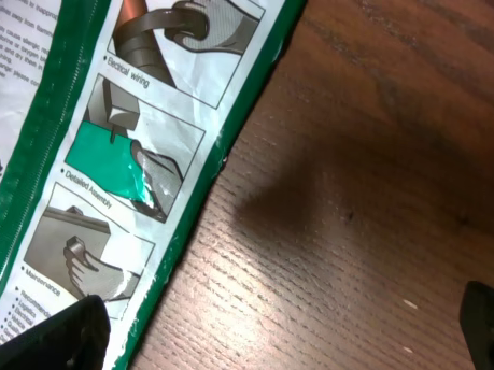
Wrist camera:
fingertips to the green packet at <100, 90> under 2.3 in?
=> nope
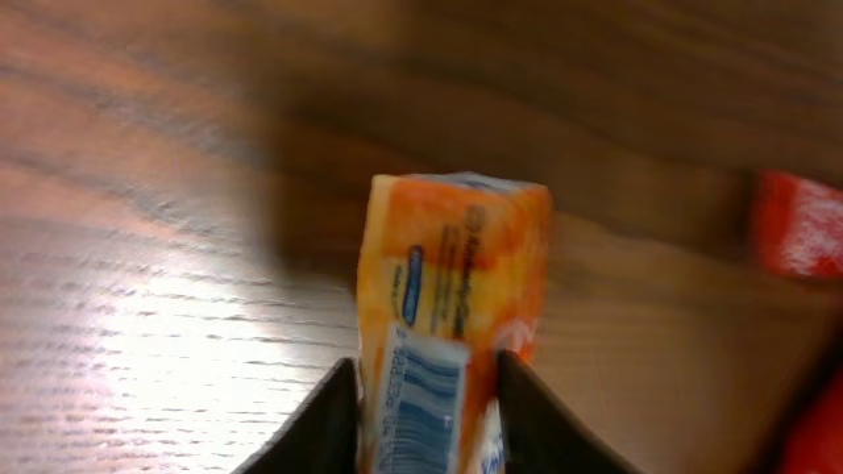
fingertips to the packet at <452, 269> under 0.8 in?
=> nope
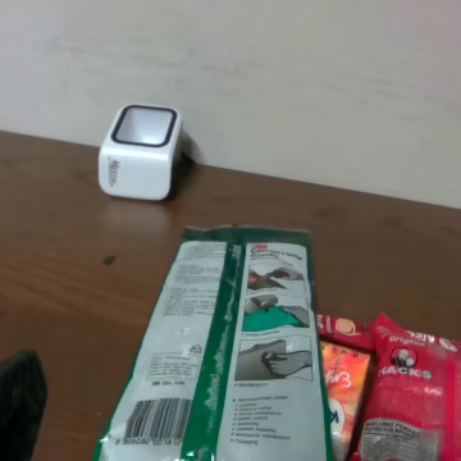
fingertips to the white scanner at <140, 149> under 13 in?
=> nope
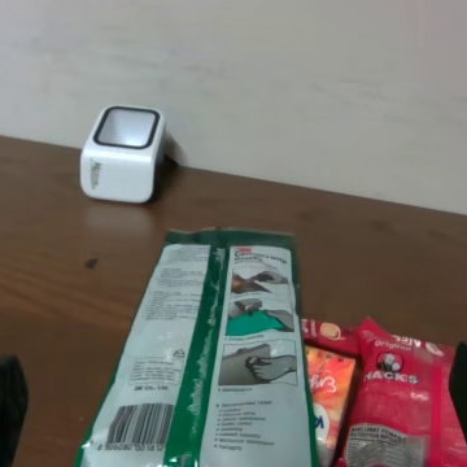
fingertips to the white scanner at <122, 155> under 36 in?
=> yep
